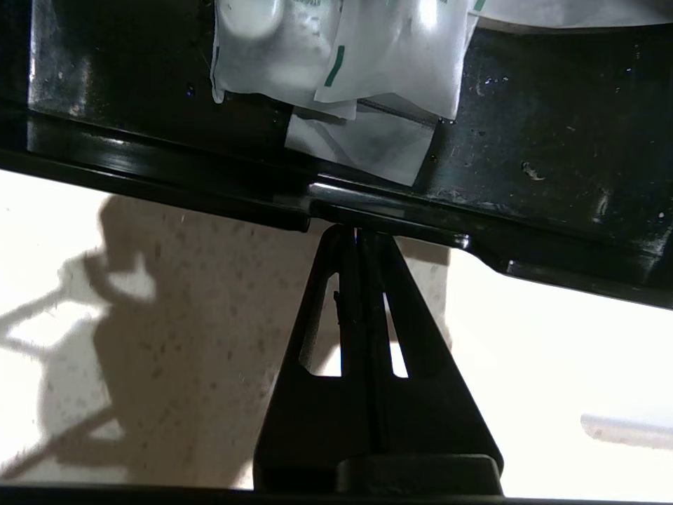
Input: Who is nearer to the camera, the spot at (551, 421) or the spot at (200, 101)?
Output: It's the spot at (200, 101).
Input: the camera and the spot at (194, 36) more than 5.4 centimeters apart? Return a boolean.
Output: true
Input: What depth would a depth sensor at the camera report for the spot at (79, 237)? Roughly is fine.
Output: I'd say 15 centimeters.
Input: Find the depth of the spot at (500, 163). Roughly is fine.
Output: Estimated at 15 centimeters.
Input: What is the depth value of the spot at (139, 420)? Roughly is fine.
Output: About 17 centimeters.
Input: How far are the spot at (194, 36) and the spot at (500, 163) from each other? Roughly is fine.
Output: ~10 centimeters
Input: Please tell me the depth of the spot at (636, 440) as seen from the camera. Roughly is fine.
Output: About 20 centimeters from the camera.
Input: The spot at (200, 101) to the spot at (551, 421), how far? Roughly is fine.
Output: It comes to 18 centimeters.
